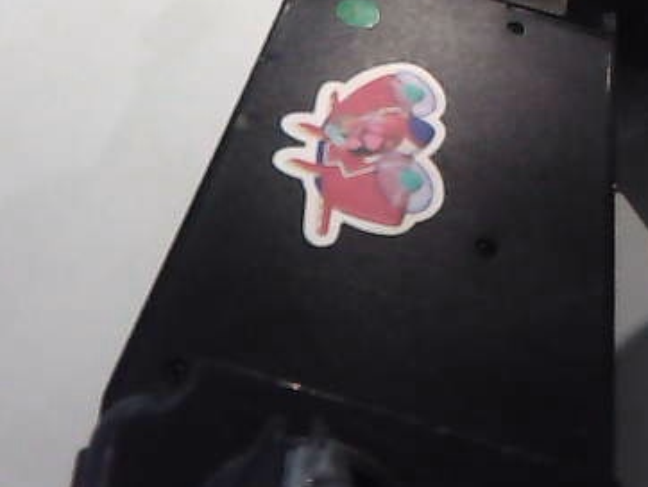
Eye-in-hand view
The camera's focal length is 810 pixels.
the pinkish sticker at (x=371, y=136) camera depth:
6 inches.
